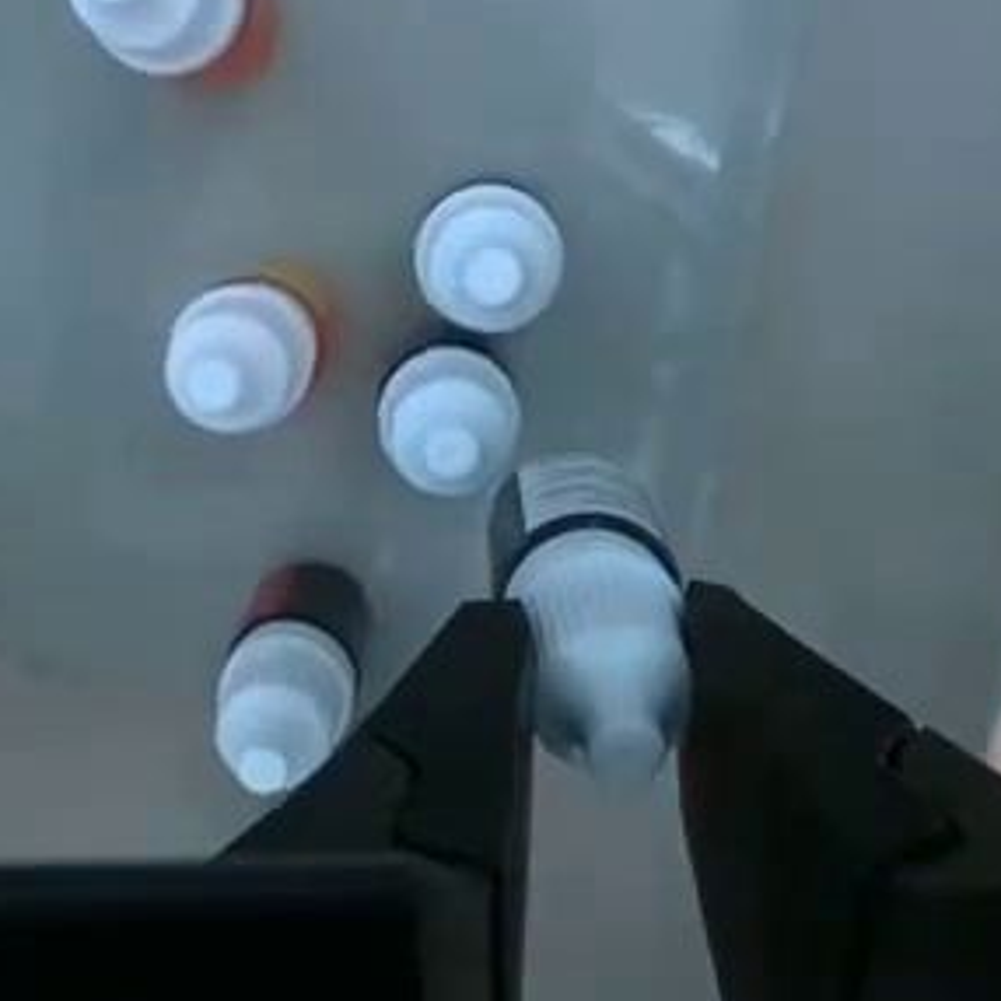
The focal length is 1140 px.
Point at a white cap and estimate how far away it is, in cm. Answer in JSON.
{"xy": [488, 243], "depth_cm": 14.1}
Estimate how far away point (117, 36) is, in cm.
12.5
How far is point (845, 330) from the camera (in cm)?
17.5
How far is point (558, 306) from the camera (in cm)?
17.0
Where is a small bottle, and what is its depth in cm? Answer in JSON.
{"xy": [309, 621], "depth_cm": 15.9}
